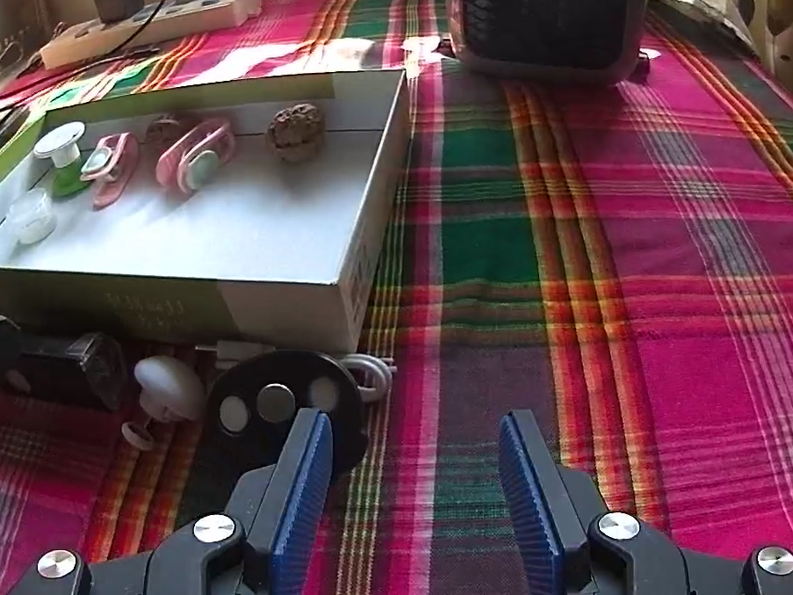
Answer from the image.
Determine the physical width of the walnut seen at (299, 128).
Answer: The real width of the walnut seen at (299, 128) is roughly 2.7 centimetres.
Please report the distance between the lens and the box seen at (270, 256).
Answer: The z-distance from the camera to the box seen at (270, 256) is 21.2 centimetres.
Distance from the box seen at (270, 256) to the pink clip seen at (113, 160)?
Answer: Straight-line distance, the pink clip seen at (113, 160) to the box seen at (270, 256): 12.0 centimetres.
